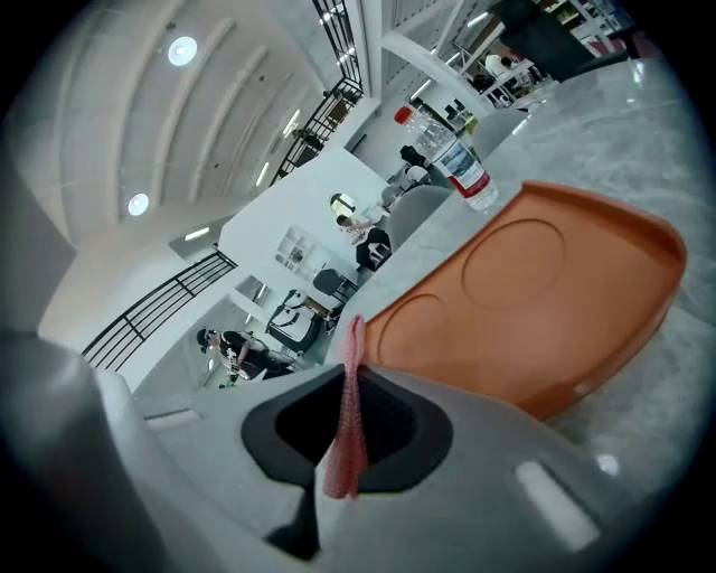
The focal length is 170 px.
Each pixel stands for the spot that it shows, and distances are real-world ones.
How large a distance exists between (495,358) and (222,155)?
6.490 meters

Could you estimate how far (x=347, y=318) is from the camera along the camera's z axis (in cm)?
52.6

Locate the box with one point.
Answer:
[547,313]

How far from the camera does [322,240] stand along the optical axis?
345.6 centimetres

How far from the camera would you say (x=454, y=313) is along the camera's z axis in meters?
0.118

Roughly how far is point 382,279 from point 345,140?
4.604 metres

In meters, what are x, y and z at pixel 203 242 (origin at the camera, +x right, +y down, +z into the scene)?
(-4.666, -1.228, 4.116)

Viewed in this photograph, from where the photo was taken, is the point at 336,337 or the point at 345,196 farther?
the point at 345,196

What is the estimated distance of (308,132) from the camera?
356.1cm

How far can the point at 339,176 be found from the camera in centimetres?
287.9

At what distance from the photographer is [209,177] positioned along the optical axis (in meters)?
3.731

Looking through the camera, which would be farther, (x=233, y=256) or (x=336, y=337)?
(x=233, y=256)

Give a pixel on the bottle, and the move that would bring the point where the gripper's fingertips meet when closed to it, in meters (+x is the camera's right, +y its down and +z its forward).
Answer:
(454, 156), offset (0.168, -0.255, 0.104)

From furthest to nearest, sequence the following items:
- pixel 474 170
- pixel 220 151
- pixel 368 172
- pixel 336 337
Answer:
1. pixel 220 151
2. pixel 368 172
3. pixel 336 337
4. pixel 474 170

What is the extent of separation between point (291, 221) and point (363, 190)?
1.591 metres

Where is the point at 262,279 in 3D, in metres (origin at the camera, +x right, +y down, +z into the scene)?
(-2.312, -0.072, 3.944)

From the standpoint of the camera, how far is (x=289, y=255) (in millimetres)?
3663

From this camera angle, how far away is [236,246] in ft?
12.040

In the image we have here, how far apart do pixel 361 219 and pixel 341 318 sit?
2.404 m

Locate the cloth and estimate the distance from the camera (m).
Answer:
(351, 385), 0.096 m
